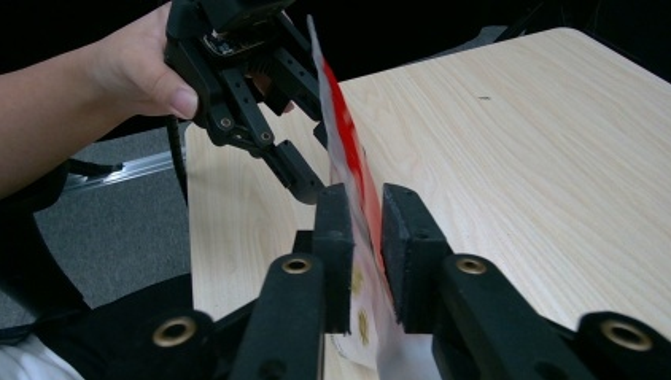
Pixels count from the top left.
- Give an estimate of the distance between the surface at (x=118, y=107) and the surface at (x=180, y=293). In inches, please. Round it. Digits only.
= 9
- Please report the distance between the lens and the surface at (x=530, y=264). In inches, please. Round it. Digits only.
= 12
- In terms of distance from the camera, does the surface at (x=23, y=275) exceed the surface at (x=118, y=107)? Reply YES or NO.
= YES
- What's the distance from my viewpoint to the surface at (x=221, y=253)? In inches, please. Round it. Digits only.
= 13
